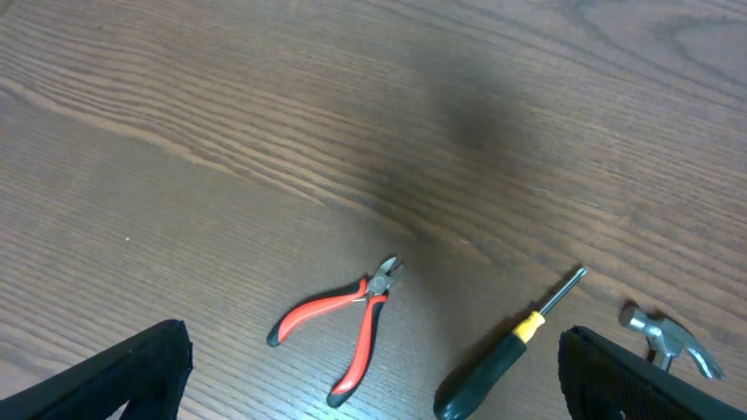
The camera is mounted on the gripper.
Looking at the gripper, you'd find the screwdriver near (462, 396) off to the right in this shot.
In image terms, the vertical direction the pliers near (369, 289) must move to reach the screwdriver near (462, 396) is down.
